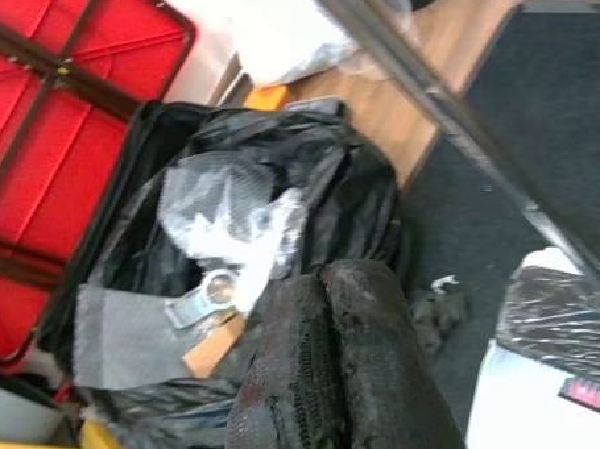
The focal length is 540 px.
real distance point (x=183, y=54) to point (x=46, y=24) (mm) ... 272
point (x=431, y=138) depth from viewpoint (mm) ... 851
point (x=541, y=278) distance from viewpoint (mm) ... 571
